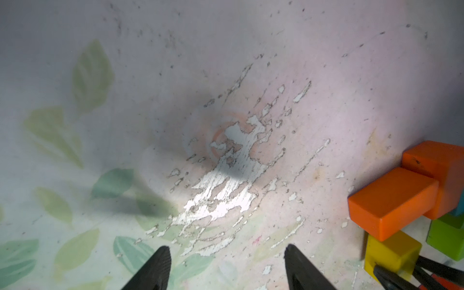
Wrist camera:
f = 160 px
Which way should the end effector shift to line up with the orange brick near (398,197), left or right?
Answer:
I'm going with right.
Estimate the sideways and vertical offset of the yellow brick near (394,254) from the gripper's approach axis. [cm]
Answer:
Go 15 cm right and 6 cm down.
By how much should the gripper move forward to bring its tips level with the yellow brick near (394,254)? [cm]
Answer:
Around 3 cm forward.
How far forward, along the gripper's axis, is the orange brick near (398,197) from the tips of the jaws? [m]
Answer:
Around 0.04 m to go.
